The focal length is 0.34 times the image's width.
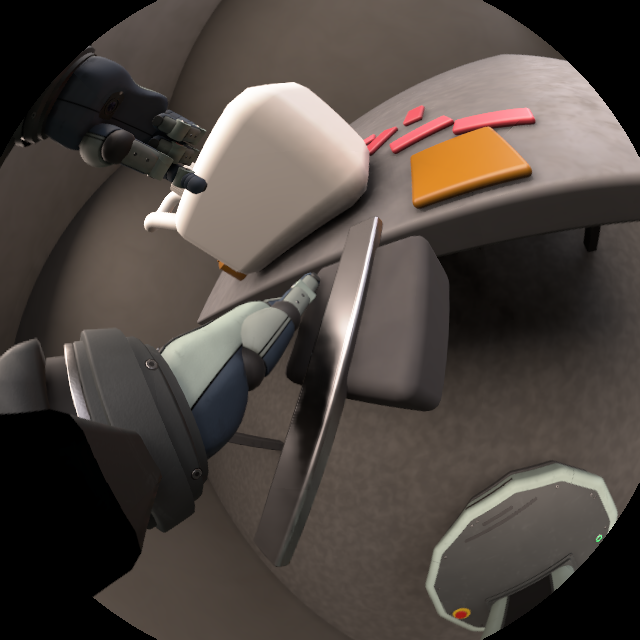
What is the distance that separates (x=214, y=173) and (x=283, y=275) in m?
0.20

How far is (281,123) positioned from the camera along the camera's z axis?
0.17m

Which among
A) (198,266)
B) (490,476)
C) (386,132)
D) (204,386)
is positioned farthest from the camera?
(198,266)

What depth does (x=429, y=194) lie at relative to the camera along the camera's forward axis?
161 mm

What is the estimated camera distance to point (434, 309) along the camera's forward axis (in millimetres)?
94

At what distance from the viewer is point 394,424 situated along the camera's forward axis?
782 millimetres

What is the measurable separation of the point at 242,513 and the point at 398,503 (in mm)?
1265

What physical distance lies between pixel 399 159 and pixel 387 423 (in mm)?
894

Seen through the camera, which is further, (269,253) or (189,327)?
(189,327)

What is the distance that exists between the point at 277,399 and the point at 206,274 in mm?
1702

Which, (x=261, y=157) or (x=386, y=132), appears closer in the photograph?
(x=261, y=157)

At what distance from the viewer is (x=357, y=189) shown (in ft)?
0.80

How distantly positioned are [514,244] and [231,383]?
1.16 meters

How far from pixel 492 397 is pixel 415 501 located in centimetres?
46.9

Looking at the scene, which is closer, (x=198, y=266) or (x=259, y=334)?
(x=259, y=334)

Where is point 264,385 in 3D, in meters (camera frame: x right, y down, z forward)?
(-0.446, 0.526, 1.645)

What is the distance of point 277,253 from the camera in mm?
385

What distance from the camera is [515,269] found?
635 mm

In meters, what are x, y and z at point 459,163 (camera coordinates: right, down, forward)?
(0.140, -0.157, 0.144)

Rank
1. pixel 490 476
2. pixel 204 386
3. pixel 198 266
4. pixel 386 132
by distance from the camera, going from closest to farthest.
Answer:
1. pixel 204 386
2. pixel 386 132
3. pixel 490 476
4. pixel 198 266

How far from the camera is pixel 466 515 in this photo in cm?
27.4

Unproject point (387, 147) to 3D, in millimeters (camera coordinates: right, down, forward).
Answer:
(136, -348, 324)

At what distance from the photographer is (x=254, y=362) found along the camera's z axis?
7.8cm
